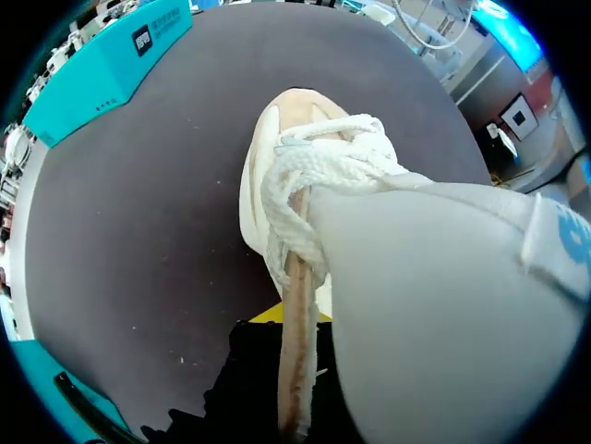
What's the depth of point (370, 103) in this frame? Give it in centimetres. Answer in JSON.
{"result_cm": 20.4}
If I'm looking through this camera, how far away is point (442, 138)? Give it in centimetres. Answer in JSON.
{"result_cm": 21.5}
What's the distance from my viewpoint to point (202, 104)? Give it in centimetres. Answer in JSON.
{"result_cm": 17.4}
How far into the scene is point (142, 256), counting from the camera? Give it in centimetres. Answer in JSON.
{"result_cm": 13.2}
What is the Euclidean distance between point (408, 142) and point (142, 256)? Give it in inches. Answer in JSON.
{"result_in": 12.2}
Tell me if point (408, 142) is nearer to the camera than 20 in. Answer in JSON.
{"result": true}
